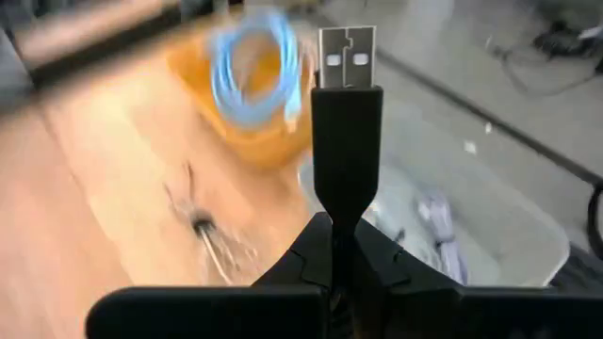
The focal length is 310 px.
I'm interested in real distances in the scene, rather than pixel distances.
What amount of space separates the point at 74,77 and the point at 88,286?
1.103 feet

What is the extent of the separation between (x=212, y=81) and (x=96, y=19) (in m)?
0.325

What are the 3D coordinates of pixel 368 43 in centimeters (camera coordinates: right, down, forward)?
(1.6, -3.1, 7.4)

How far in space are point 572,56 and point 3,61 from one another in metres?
2.461

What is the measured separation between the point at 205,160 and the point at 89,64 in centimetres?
28.4

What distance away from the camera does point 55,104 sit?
431 millimetres

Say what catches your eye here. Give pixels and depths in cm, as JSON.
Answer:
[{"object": "USB plug", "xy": [344, 203], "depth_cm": 8.0}]

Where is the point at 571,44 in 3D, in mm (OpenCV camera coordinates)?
(1584, -750, 1787)

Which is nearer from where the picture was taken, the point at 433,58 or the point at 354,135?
the point at 354,135

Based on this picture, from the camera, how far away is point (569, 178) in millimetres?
1328

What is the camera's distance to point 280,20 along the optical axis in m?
0.327

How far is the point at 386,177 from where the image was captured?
1.147ft

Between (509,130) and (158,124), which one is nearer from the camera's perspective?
(158,124)

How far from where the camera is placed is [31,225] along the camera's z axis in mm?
330

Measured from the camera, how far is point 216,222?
0.330 meters

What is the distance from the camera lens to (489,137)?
1.462 m

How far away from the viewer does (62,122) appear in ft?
1.352

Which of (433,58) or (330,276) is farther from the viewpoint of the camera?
(433,58)
